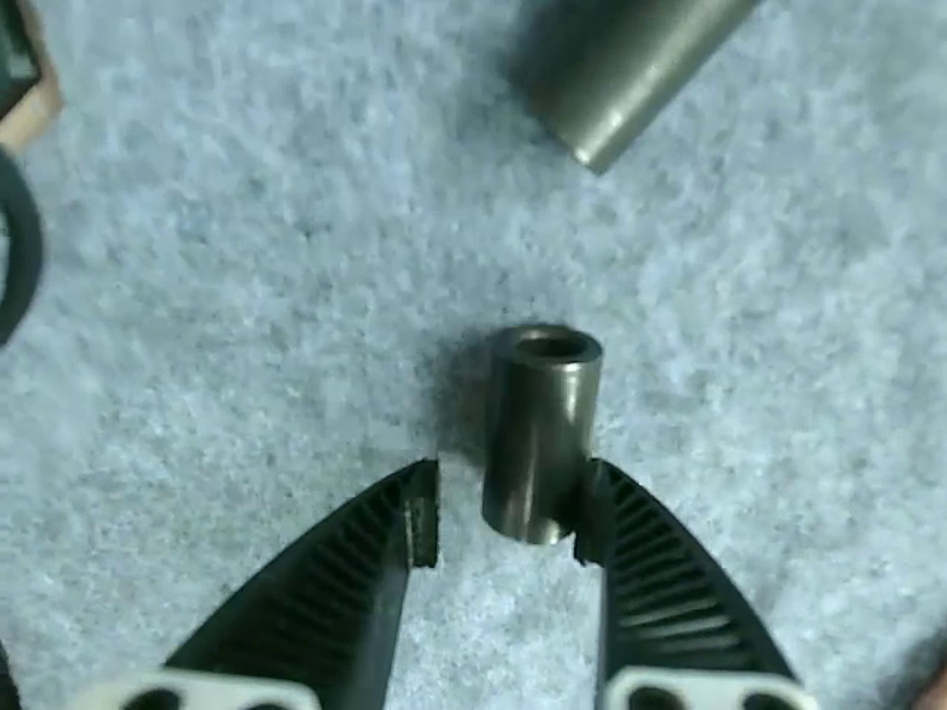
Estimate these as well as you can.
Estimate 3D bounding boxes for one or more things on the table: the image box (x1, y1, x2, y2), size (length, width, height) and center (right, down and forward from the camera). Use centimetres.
metal cylinder: [482, 325, 604, 544]; [3.5, 1.7, 1.5]; [1.1, 1.4, 11.4] cm

